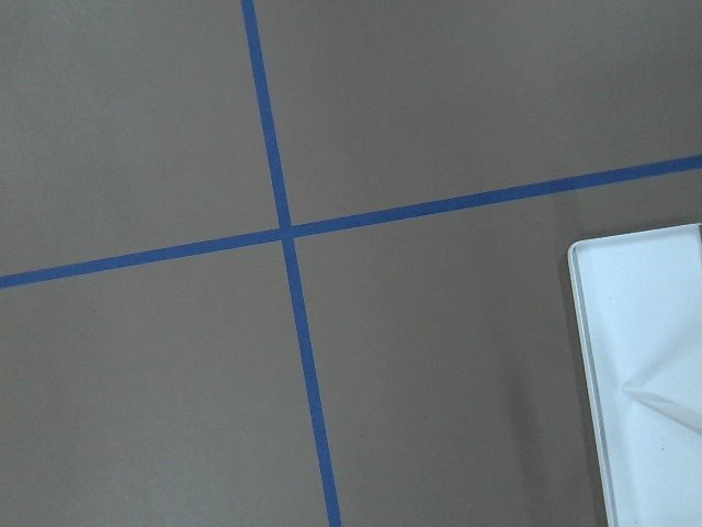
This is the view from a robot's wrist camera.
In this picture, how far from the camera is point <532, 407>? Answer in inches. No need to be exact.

16 in

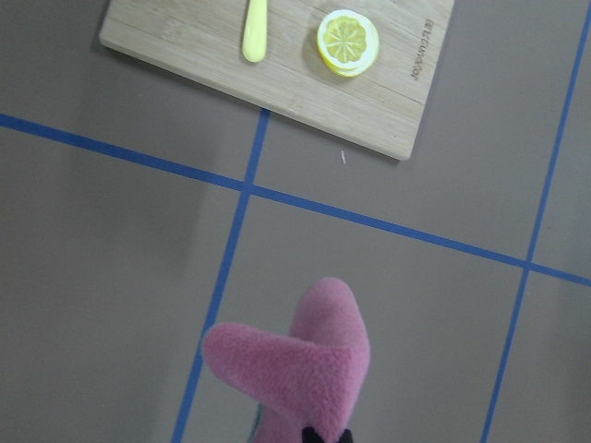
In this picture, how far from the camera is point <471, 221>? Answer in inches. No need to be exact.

21 in

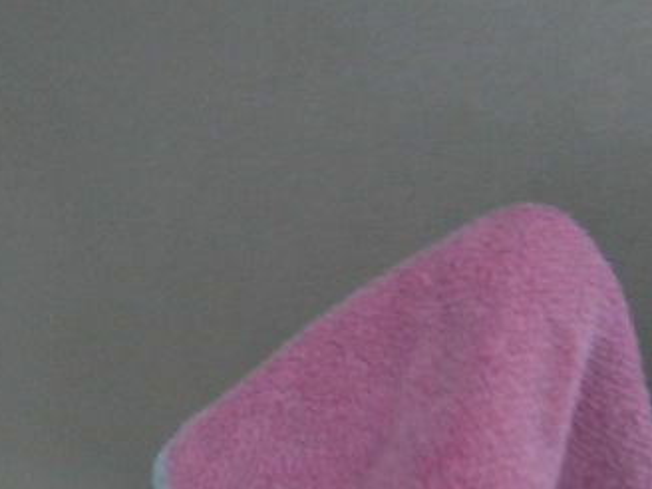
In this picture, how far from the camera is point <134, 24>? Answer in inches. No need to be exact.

9 in

